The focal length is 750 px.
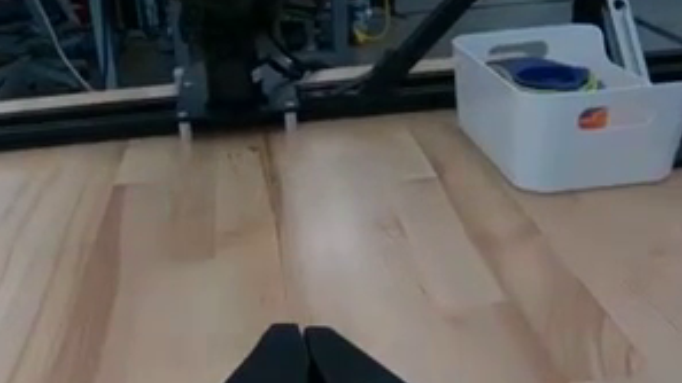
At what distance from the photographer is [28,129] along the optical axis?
2.462ft

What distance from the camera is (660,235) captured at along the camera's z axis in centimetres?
53.4

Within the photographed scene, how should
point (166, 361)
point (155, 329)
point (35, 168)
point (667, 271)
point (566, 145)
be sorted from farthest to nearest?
1. point (35, 168)
2. point (566, 145)
3. point (667, 271)
4. point (155, 329)
5. point (166, 361)

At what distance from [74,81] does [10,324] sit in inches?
120.91

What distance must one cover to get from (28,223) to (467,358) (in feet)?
1.21

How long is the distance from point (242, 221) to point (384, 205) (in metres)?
0.11

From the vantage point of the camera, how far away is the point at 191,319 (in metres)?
0.45

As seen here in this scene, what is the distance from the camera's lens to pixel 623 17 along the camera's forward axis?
754 millimetres

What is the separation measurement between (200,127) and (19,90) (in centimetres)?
296.8

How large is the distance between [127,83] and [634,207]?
3.00 meters

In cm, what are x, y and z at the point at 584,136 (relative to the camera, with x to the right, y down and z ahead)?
(17.6, -3.9, 57.6)

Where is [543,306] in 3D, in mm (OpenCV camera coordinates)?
(119, 69, 459)

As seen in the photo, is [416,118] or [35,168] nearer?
[35,168]

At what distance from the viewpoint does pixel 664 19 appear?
14.277ft

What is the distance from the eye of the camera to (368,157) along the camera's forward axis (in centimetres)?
67.9

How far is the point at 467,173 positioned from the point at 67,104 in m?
0.46

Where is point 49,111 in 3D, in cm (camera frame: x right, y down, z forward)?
(-32.7, -9.0, 80.5)

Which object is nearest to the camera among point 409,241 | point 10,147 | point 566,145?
point 409,241

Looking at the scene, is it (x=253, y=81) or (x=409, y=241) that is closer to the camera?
(x=409, y=241)

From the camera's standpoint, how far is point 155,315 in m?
0.46

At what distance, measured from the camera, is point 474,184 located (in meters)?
0.62

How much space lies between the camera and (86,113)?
78.9 cm
